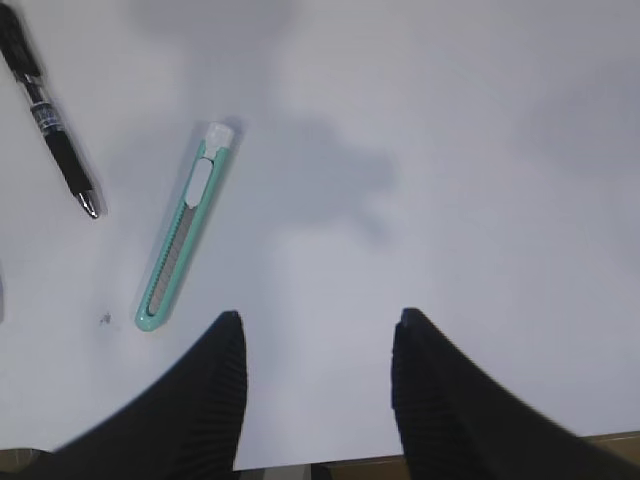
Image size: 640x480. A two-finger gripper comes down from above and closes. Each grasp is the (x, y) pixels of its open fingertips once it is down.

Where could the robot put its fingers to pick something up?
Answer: [[155, 216], [216, 240]]

